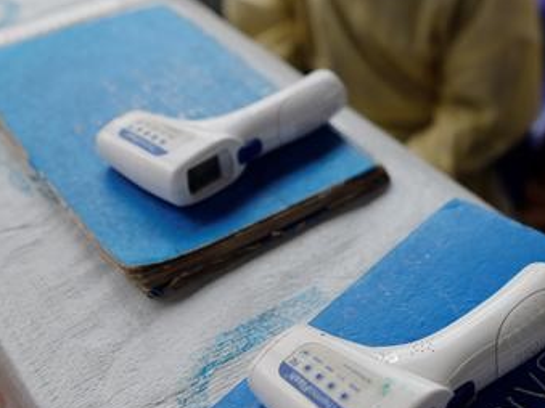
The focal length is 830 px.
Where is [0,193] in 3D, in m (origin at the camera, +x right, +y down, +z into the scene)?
(-0.23, -0.01, 0.77)

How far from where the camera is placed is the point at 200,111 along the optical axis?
804mm

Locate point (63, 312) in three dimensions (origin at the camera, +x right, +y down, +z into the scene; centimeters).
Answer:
(-15, 8, 66)

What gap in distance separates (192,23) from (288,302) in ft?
1.37

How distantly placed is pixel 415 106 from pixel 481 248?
34.2 inches

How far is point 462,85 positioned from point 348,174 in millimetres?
677

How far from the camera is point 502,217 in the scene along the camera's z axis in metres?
0.68

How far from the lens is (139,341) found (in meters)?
0.63

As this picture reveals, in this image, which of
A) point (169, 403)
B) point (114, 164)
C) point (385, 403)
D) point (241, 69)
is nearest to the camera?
point (385, 403)

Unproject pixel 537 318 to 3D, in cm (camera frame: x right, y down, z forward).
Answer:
(18, 8, 54)

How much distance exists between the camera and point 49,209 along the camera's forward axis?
0.74m

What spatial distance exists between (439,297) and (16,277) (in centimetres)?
33

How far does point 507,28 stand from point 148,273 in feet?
2.87

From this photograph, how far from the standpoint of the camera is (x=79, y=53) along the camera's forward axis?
90 centimetres

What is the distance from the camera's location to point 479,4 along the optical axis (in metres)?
1.32

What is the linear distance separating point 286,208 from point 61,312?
0.19 m

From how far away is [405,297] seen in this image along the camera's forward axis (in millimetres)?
611

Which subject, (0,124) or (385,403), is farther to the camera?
(0,124)

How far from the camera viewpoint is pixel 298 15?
160 cm

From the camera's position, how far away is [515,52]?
4.32ft

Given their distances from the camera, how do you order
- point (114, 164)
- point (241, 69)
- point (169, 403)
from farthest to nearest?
point (241, 69) > point (114, 164) > point (169, 403)

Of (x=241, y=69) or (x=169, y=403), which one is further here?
(x=241, y=69)

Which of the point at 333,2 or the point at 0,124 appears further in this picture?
the point at 333,2
